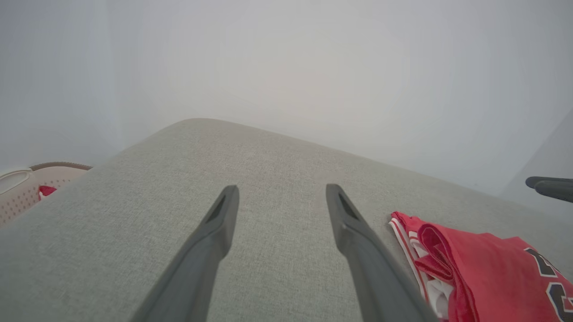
pixel <295, 52> distance from viewpoint: 60.4 cm
pixel <151, 73> depth (from camera): 67.5 cm
pixel <417, 117>/pixel <184, 255> closer to camera: pixel <184, 255>
lens-to-pixel <465, 172> distance: 70.3 cm
pixel <291, 230> camera distance: 28.0 cm
